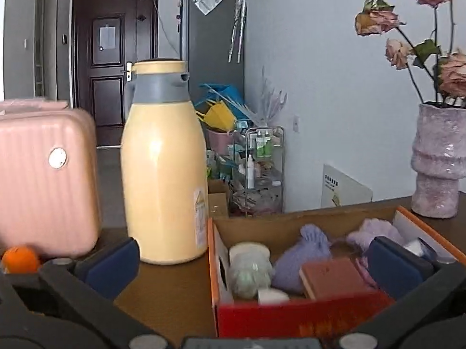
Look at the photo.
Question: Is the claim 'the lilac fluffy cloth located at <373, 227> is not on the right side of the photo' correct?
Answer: no

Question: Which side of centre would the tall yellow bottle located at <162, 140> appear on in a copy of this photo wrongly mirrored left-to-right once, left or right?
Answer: right

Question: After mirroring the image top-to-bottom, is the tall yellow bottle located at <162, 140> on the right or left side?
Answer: left

